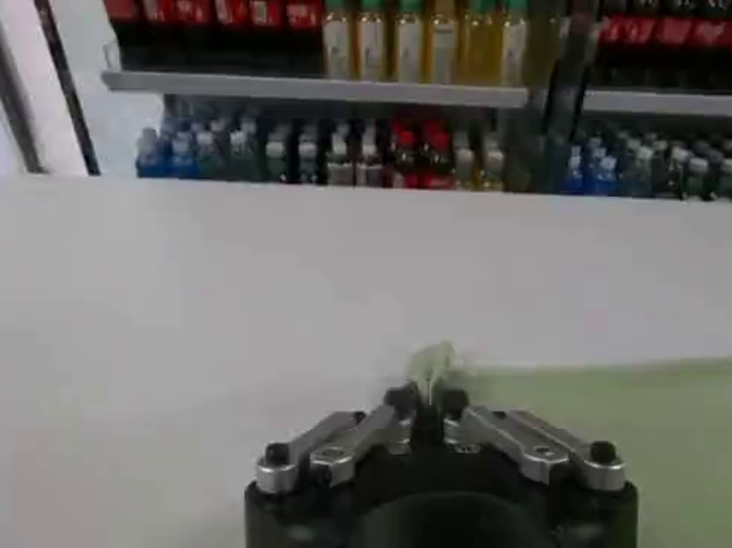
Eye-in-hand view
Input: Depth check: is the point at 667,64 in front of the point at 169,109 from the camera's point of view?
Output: yep
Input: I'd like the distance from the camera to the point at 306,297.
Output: 29.0 cm
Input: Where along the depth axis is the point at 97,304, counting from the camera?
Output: 28.1 cm
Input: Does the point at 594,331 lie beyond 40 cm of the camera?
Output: nope
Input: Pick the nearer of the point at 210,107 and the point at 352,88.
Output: the point at 352,88
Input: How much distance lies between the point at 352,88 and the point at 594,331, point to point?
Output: 86.9 cm
